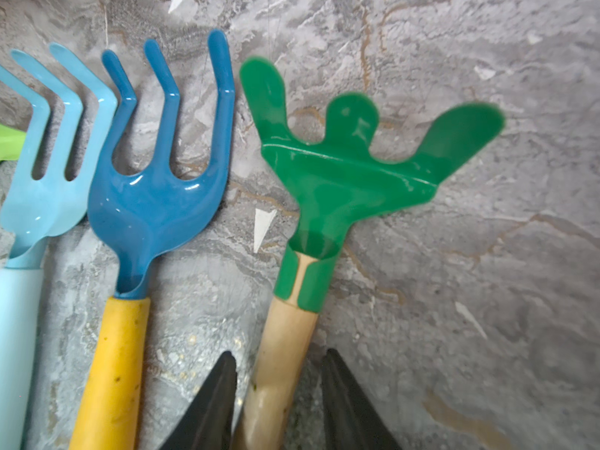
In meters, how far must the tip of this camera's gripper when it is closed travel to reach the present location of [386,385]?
0.040

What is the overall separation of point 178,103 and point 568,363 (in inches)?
7.39

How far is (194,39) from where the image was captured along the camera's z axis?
13.4 centimetres

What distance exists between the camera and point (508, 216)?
0.322 ft

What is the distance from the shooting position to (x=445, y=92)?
4.22 inches

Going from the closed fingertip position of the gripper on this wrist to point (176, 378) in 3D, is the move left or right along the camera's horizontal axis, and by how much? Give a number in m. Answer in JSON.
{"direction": "left", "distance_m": 0.051}

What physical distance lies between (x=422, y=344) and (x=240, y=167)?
103mm

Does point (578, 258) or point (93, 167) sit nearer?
point (578, 258)

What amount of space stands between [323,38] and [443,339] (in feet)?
0.429

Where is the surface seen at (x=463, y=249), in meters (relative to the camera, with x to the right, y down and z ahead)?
(0.061, 0.008, 0.099)

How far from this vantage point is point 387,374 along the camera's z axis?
99mm

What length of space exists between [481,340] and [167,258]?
136 mm

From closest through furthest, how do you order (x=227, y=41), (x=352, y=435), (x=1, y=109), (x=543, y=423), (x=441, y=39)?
1. (x=352, y=435)
2. (x=543, y=423)
3. (x=441, y=39)
4. (x=227, y=41)
5. (x=1, y=109)

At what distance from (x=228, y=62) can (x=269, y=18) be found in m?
0.032

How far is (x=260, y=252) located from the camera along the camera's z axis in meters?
0.113

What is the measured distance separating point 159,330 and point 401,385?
10.8 cm

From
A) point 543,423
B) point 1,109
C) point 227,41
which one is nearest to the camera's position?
point 543,423

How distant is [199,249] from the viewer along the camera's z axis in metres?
0.119

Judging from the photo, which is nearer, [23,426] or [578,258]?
[578,258]

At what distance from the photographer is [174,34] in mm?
138

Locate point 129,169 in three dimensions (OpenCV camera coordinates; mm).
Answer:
(-95, -29, 132)

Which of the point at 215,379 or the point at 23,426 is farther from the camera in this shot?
the point at 23,426

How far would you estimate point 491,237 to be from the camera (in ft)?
0.323

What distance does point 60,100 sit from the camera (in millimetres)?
148

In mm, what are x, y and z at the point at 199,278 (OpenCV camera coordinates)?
(-49, 24, 117)

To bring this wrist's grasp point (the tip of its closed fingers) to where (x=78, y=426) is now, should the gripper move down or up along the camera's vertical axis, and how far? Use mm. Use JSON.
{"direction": "down", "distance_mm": 26}

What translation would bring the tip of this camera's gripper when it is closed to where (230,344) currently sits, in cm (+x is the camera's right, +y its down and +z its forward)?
(-2.5, 0.0, 1.5)
